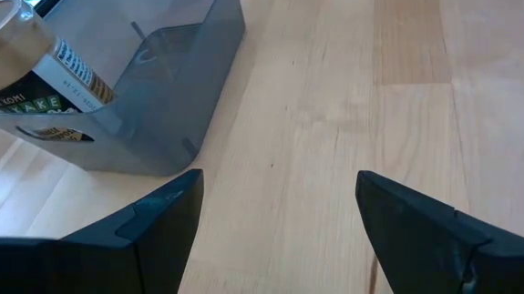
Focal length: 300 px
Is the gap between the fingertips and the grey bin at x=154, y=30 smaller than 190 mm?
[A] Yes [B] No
[B]

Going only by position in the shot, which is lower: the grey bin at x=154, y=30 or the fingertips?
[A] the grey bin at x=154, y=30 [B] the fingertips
[B]

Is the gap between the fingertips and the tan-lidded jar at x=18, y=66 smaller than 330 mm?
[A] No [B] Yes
[B]

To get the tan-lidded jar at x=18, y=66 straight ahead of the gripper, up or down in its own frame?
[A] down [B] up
[B]

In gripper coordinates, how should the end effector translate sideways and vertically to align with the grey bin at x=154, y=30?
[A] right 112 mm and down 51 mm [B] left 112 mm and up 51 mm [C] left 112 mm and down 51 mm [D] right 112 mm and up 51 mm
[B]

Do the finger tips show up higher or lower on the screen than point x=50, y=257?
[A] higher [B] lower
[A]

